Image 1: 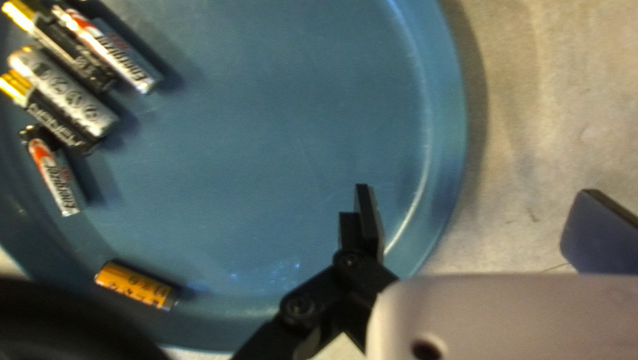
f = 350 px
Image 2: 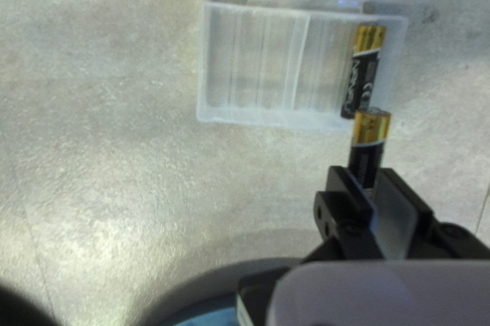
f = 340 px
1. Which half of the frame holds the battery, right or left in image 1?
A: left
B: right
A
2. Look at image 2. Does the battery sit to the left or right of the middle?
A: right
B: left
A
